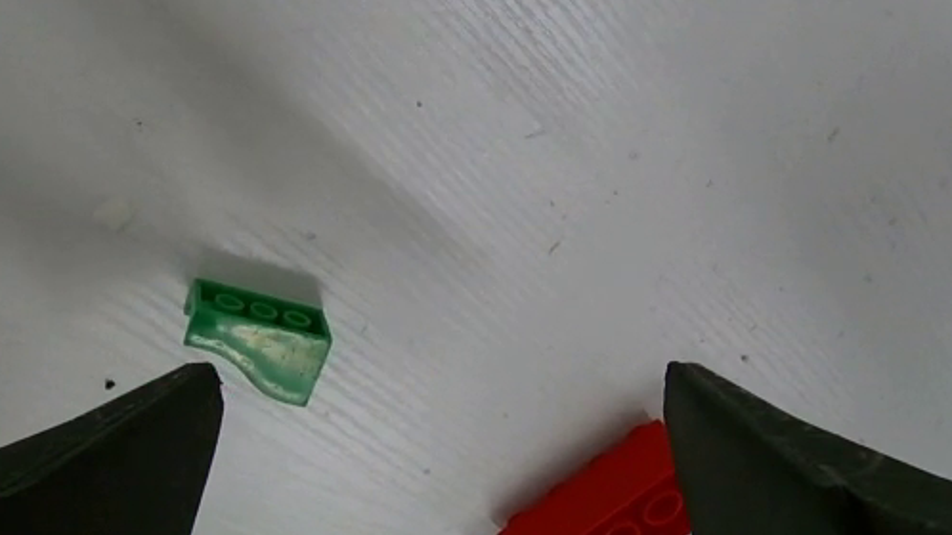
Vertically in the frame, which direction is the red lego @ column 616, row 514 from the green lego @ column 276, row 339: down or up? down
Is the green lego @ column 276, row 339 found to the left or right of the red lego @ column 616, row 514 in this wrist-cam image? left
